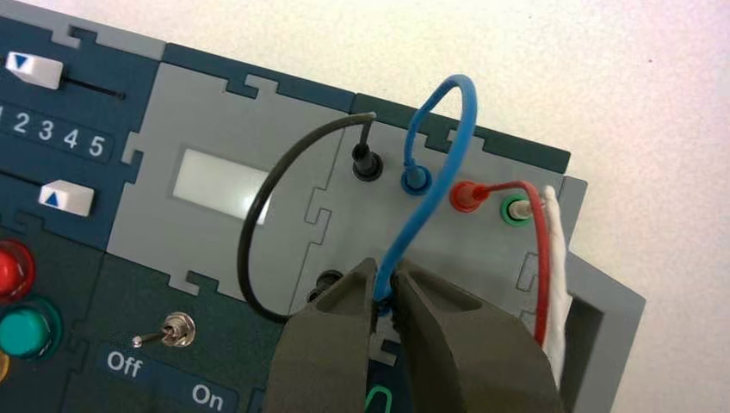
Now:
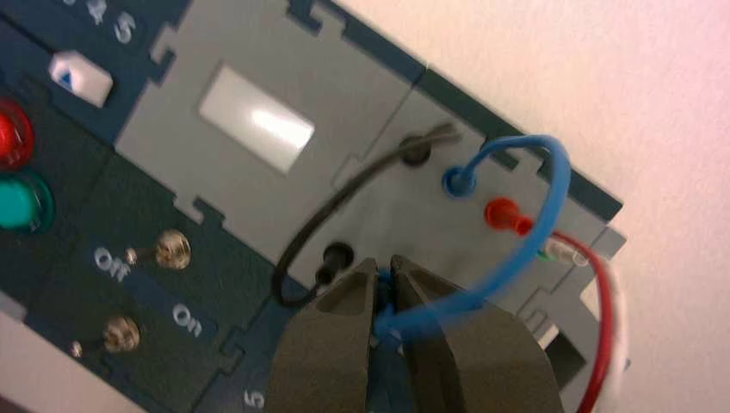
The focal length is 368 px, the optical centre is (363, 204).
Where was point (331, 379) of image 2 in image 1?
on the gripper
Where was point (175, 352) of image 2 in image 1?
out of view
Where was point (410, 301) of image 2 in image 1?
on the gripper
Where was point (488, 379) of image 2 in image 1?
on the gripper
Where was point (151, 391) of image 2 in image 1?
out of view
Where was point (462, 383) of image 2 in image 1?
on the gripper
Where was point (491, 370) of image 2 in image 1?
on the gripper
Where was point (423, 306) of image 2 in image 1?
on the gripper
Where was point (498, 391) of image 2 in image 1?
on the gripper
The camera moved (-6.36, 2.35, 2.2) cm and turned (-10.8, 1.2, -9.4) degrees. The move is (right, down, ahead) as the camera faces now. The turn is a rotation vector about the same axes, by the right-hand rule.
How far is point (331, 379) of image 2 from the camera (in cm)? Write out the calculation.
In image 1: it moves with the camera, so can't triangulate
Estimated depth ≈ 6.9 cm
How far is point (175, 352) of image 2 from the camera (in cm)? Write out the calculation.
In image 1: out of view, so can't triangulate
Estimated depth ≈ 18.0 cm
